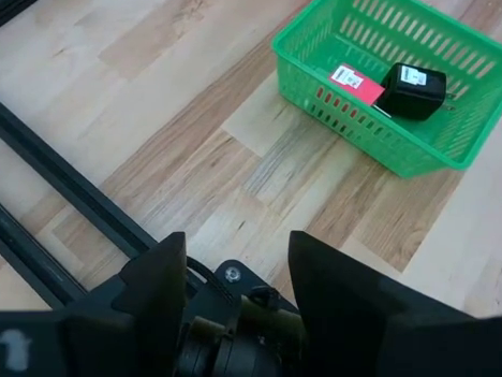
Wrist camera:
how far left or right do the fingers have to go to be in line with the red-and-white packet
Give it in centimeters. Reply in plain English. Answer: With respect to the gripper tips, the lateral displacement of the red-and-white packet is 10.2 cm to the right.
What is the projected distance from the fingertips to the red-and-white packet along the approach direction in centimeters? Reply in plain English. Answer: Counting only the direction the gripper points, the red-and-white packet is ahead of the jaw tips by 17.8 cm.
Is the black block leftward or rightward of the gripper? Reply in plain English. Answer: To reach the black block, the hand has to go right.
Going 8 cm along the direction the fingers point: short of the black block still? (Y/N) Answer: Y
